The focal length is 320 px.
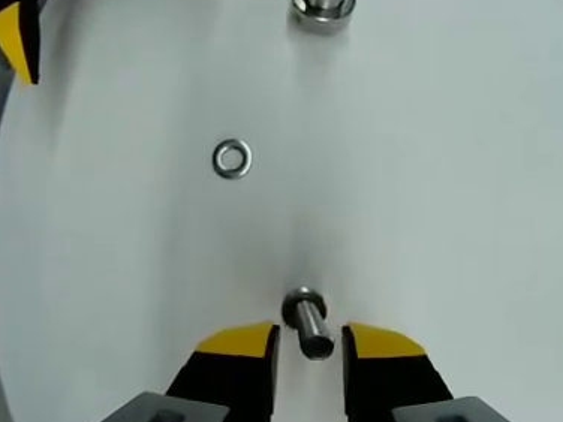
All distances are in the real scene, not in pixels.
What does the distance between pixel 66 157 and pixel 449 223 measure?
0.213 metres

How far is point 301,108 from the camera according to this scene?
0.153m

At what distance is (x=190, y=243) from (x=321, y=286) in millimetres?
64

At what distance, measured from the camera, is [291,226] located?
146 millimetres

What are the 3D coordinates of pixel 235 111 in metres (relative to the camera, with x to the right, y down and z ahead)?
(-0.023, -0.050, 0.153)

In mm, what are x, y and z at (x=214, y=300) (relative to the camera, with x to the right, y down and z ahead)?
(-31, 42, 143)

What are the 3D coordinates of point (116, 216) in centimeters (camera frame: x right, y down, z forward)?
(-8.5, 0.4, 14.7)

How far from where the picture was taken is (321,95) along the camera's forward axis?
15.4 cm

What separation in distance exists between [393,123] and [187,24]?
0.432 feet

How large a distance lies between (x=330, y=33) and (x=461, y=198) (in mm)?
117

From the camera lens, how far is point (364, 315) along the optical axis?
142mm

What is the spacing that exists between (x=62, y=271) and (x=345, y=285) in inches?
5.94

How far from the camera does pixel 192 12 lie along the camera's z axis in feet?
0.526

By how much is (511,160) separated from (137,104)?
217mm

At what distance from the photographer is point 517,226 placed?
0.145m

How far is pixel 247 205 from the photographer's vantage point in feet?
0.484

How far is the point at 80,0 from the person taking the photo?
0.164 m

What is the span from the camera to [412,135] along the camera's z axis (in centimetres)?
15.1
